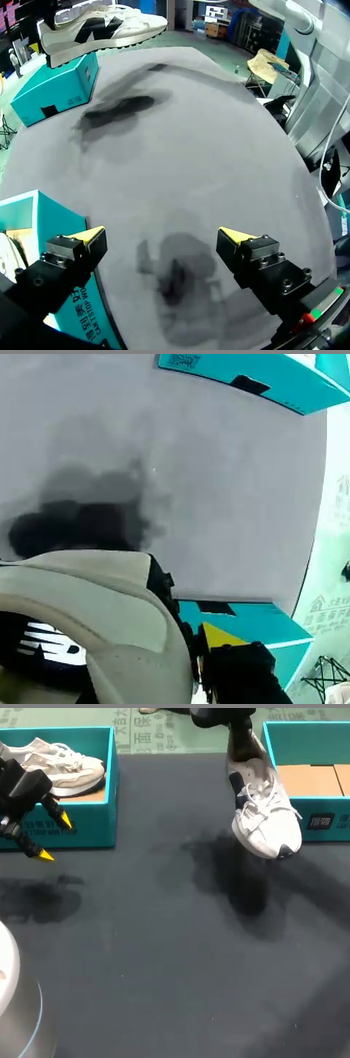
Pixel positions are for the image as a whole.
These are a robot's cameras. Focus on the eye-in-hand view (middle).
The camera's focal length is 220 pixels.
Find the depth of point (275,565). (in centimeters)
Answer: 39.7 centimeters.
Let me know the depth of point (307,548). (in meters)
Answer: 0.406 meters, roughly.
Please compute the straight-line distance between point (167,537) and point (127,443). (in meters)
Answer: Roughly 0.162 meters.
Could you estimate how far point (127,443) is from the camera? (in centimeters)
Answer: About 31.8 centimeters from the camera.
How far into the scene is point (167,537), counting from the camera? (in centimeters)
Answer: Around 35.3 centimeters.
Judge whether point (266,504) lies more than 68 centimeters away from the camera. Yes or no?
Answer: no
